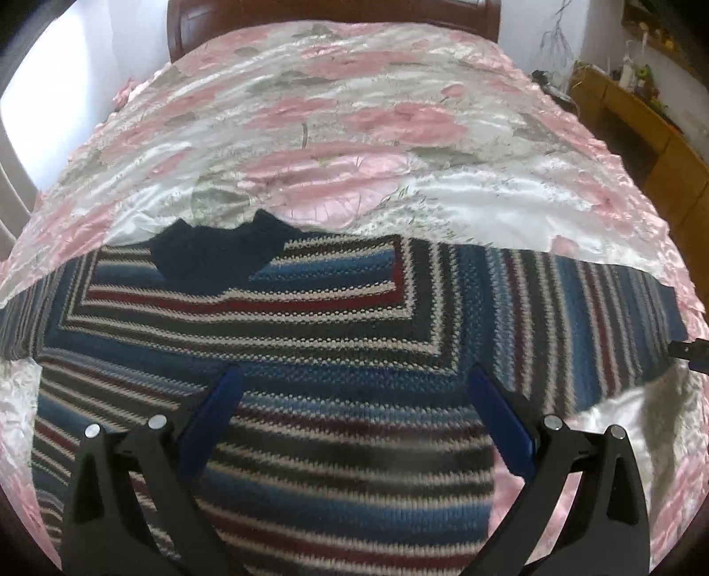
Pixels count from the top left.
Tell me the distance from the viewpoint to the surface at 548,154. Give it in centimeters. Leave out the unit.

34.1

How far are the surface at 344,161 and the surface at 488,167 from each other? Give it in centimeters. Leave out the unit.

19.8

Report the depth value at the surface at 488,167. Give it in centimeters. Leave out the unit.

31.3

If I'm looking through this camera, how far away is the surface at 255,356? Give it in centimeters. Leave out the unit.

21.1

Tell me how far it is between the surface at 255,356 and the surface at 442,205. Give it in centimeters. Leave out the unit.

24.4

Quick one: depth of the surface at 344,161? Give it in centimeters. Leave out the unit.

33.3

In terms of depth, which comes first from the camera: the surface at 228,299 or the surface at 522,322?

surface at 522,322

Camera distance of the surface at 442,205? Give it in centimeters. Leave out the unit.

28.1

